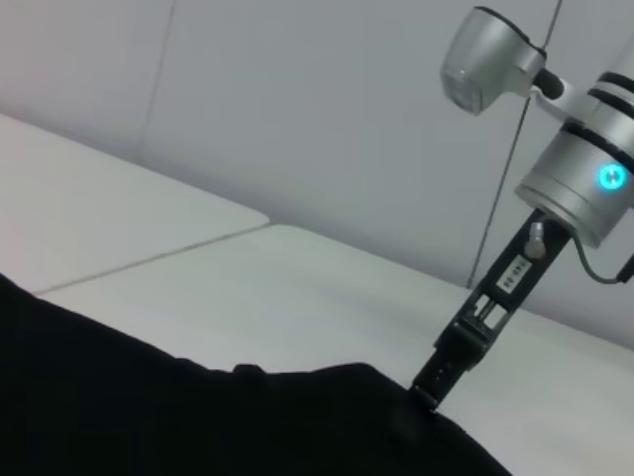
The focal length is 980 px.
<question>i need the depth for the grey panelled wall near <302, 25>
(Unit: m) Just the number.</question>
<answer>0.894</answer>
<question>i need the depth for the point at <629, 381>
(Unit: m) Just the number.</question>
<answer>0.753</answer>
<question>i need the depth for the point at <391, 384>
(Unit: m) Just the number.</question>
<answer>0.567</answer>
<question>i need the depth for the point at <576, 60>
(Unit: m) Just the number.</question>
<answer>0.822</answer>
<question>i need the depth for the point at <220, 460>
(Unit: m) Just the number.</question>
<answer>0.461</answer>
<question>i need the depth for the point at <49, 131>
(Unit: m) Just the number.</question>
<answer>0.999</answer>
